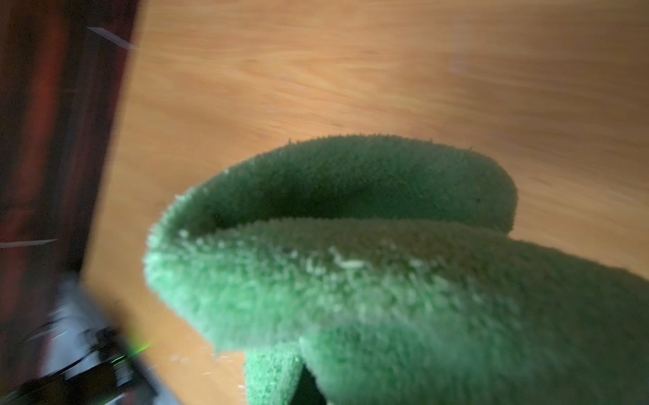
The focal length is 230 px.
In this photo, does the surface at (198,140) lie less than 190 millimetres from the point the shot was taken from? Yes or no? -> no
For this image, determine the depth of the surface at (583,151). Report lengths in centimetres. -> 18.0
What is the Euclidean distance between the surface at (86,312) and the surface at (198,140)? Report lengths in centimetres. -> 49.0
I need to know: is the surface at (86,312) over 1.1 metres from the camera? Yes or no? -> no
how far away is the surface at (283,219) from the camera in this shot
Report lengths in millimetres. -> 69
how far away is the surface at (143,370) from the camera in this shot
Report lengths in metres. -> 0.410
